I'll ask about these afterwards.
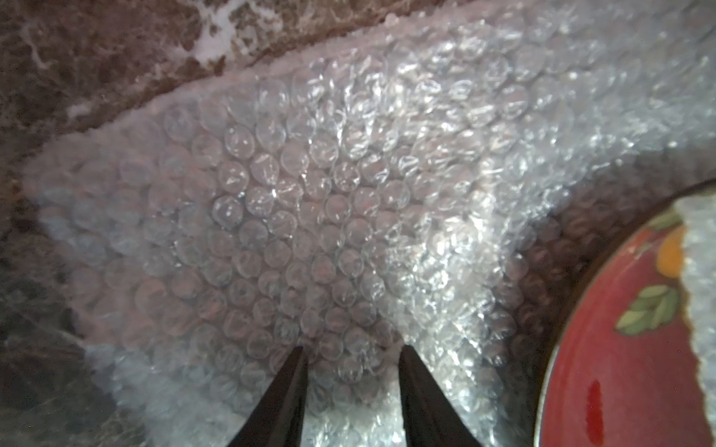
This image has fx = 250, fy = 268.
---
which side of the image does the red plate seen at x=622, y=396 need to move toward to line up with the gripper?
left
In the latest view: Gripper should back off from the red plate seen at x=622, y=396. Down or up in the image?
up
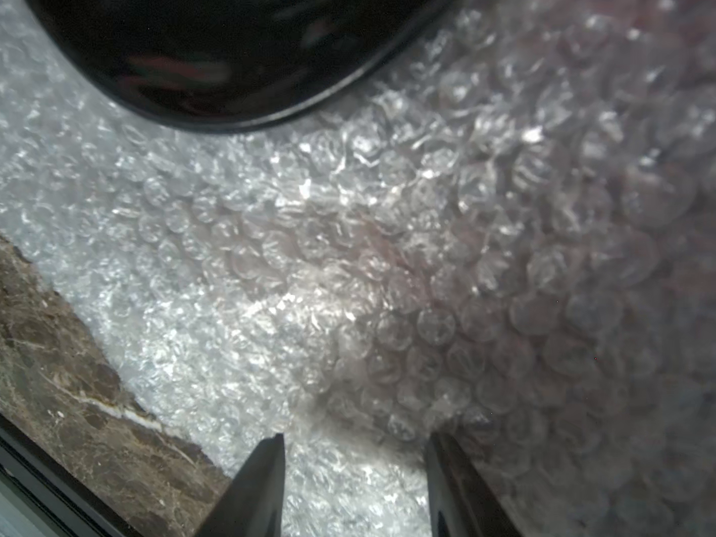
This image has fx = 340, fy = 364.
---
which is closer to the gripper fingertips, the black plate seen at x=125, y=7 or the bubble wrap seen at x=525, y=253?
bubble wrap
